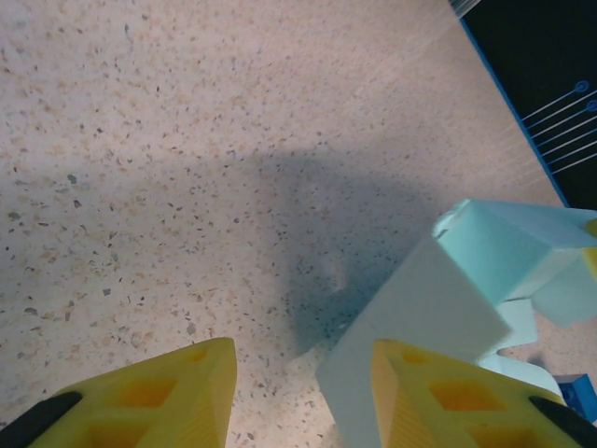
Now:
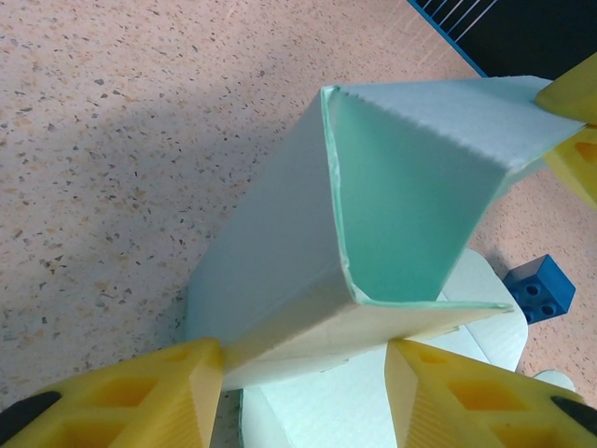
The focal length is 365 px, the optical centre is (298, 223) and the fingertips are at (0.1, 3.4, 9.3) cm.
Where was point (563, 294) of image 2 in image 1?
[591, 408]
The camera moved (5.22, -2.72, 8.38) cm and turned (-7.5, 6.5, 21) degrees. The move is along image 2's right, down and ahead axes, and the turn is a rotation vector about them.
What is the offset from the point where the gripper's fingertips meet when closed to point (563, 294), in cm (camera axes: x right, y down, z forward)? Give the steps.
In image 1: (591, 408)
Lens distortion: small
Corrected for the turn = (591, 408) rotated by (7.5, -6.5, -21) degrees = (552, 246)
Parallax in y = 246 - 294 = -48 px
Pixels from centre = 246 - 223 = 23 px
Depth = (focal length * move down - pixels from centre * move ahead) / parallax = (365 * (-2.72) - 23 * 8.38) / (-48) = (-992.8 - 192.74) / (-48) = -1185.54 / (-48) = 24.7 cm
Right of the camera ~ 18.2 cm
Down from the camera ~ 4.9 cm
From the fingertips = (right, down, depth) - fingertips = (18.2, 4.9, 24.7) - (0.1, 3.4, 9.3) = (18.1, 1.5, 15.4) cm
Between the fingers? no
